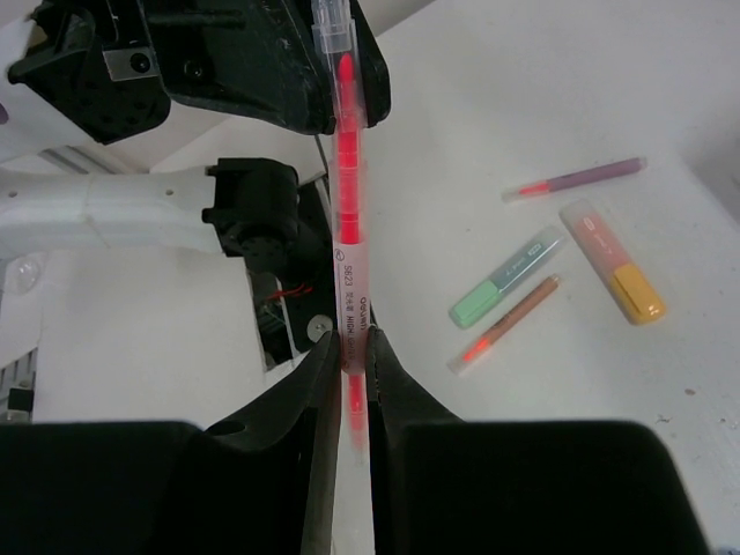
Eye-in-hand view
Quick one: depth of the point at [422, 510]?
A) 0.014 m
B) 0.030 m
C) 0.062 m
B)
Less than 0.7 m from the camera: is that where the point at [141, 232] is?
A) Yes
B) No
A)
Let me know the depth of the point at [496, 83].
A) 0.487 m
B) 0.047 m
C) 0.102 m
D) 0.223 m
A)
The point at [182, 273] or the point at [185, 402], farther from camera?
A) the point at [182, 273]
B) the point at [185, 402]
A)
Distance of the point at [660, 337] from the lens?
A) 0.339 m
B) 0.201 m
A)
